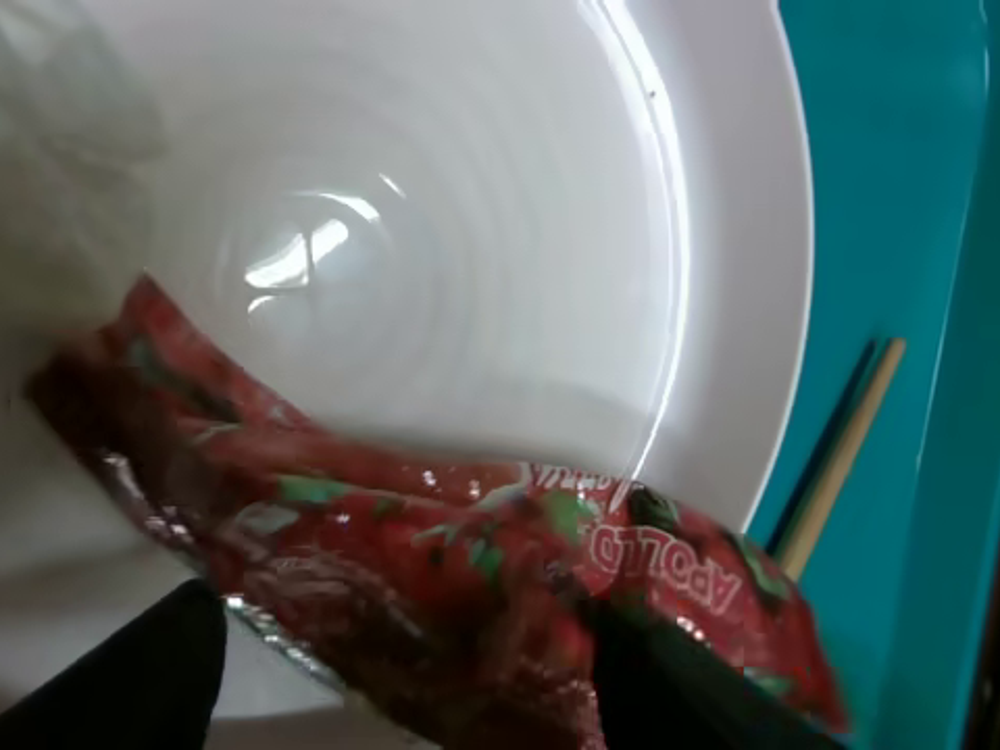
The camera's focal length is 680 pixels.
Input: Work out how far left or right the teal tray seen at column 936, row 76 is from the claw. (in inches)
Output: 5in to the right.
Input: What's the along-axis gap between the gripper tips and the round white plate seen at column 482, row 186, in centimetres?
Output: Around 5cm.
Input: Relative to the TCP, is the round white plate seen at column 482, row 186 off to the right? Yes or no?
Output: Yes.
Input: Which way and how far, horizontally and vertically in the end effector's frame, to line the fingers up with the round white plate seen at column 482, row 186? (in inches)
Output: 1in to the right; 2in up.
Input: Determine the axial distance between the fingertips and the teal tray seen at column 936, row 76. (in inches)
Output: Around 4in.
